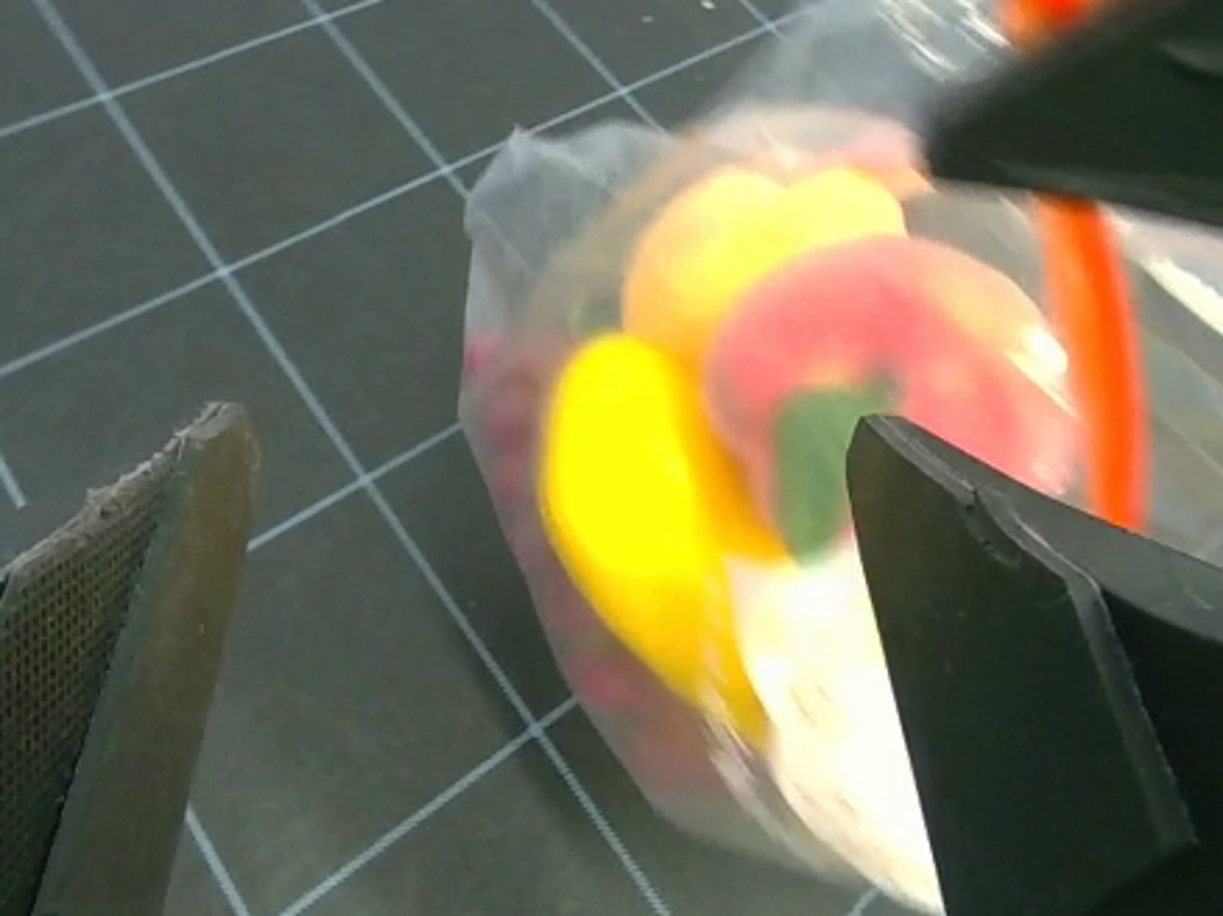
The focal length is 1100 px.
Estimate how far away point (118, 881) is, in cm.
10.5
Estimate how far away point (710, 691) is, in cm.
23.1
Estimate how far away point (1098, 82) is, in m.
0.153
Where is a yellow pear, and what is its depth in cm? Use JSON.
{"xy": [635, 487], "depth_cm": 24.4}
